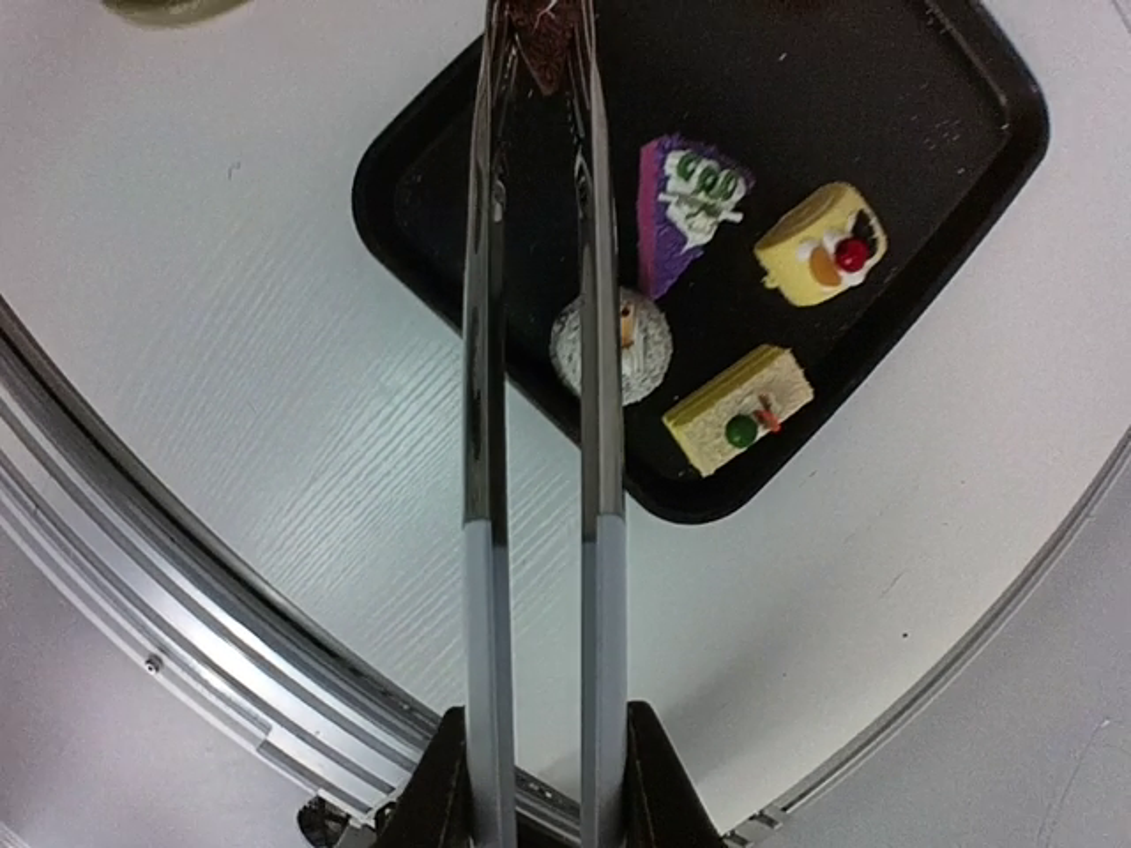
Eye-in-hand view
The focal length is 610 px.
Query: Measured from the camera, what are the coordinates of the yellow roll along x right, y up, z backward? Please use meters.
Result: 0.114, 0.079, -0.232
Query: Find the yellow slice in the camera frame (x right, y up, z backward) and report its coordinates in meters.
Result: 0.082, 0.006, -0.262
Query: Tell me the x, y and z of the white round as seen from the camera, in meters, with x right, y up, z backward.
Result: 0.040, 0.030, -0.257
Query: Using the camera axes x right, y up, z backward, what are the x, y, z coordinates of the purple wedge in meters?
Result: 0.053, 0.092, -0.239
